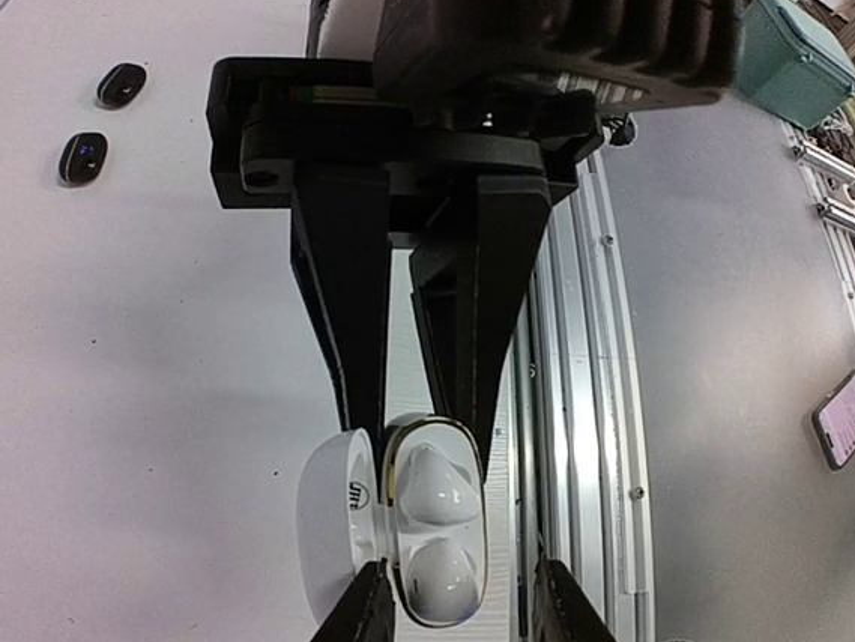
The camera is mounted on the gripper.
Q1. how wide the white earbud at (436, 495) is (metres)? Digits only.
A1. 0.017

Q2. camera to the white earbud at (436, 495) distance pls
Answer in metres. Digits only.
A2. 0.102

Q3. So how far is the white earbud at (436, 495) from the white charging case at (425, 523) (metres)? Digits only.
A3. 0.007

